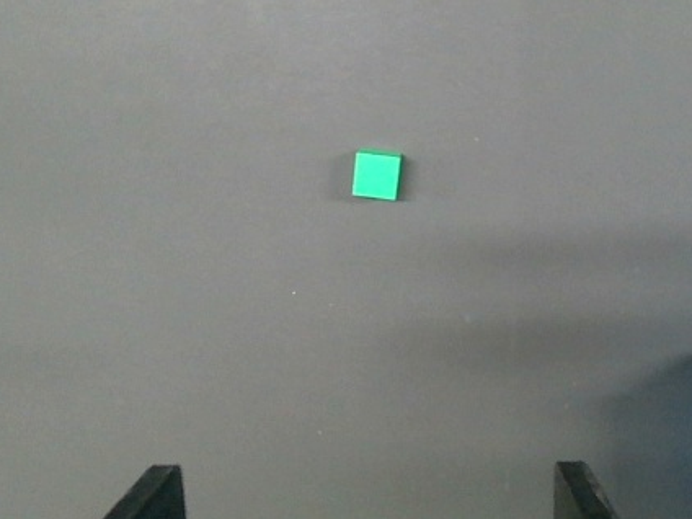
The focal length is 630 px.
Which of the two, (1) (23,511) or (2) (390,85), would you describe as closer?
(2) (390,85)

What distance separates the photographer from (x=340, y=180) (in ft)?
1.811

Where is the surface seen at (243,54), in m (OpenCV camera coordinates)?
(-0.083, -0.168, 0.532)

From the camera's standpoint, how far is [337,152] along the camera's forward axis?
21.49 inches

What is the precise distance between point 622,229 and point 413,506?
342 millimetres

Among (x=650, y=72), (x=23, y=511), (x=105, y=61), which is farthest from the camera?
(x=23, y=511)

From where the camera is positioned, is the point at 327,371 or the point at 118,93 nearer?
the point at 118,93

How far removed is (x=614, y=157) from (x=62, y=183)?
1.571 ft

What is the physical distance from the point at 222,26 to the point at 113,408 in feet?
1.226

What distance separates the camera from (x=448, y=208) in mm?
548

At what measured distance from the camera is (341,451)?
0.624 meters

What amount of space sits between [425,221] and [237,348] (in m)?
0.214

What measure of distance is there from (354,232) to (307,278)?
6.1cm

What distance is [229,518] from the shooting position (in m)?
0.659

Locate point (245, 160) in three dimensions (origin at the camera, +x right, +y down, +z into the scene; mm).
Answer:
(-85, -85, 557)

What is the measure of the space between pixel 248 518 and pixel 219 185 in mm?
343

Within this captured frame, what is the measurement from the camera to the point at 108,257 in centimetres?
59.4

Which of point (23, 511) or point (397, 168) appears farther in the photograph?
point (23, 511)

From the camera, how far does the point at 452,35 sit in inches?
20.02

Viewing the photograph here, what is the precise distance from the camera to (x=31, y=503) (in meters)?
0.678

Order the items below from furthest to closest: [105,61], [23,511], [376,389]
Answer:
[23,511], [376,389], [105,61]

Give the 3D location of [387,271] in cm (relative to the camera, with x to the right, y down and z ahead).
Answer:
(3.8, 1.1, 56.9)

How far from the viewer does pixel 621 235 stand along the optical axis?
0.536 m
